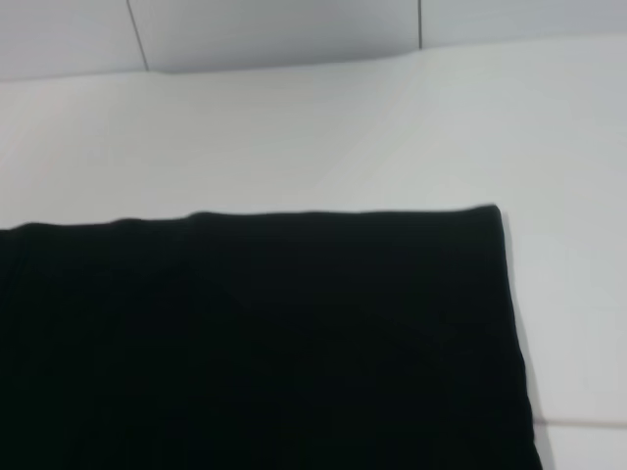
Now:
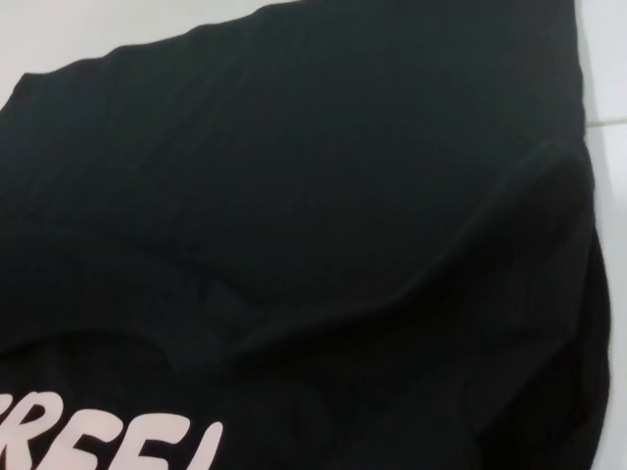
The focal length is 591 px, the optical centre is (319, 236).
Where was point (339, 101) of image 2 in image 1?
[279, 342]
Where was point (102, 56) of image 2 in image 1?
[10, 228]
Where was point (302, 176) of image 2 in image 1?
[231, 434]
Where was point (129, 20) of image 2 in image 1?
[51, 196]
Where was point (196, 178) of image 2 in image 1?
[101, 414]
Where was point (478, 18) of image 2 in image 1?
[423, 276]
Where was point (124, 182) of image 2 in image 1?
[9, 403]
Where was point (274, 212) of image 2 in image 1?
out of view
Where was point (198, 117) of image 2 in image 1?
[114, 331]
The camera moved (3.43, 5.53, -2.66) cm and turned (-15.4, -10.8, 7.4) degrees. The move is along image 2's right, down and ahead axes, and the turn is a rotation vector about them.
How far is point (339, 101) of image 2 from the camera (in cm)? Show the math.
Match in image 1: (279, 342)
Lens distortion: small
Without the rotation = (279, 342) rotated by (15.4, 10.8, -7.4) degrees = (395, 179)
Shift in y = 179 − 101 = 78 px
Pixels from centre = 179 − 236 = -57 px
Depth = (focal length × move down − pixels from centre × move ahead) ÷ shift = (591 × 5.53 − (-57) × (-2.66)) ÷ 78 = (3268.23 − 151.62) ÷ 78 = 3116.61 ÷ 78 = 40.0 cm
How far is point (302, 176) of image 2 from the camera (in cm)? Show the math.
Match in image 1: (231, 434)
Lens distortion: small
Without the rotation = (231, 434) rotated by (15.4, 10.8, -7.4) degrees = (360, 269)
Shift in y = 269 − 176 = 93 px
Pixels from centre = 269 − 236 = 33 px
Depth = (focal length × move down − pixels from centre × move ahead) ÷ shift = (591 × 5.53 − 33 × (-2.66)) ÷ 93 = (3268.23 − (-87.78)) ÷ 93 = 3356.01 ÷ 93 = 36.1 cm
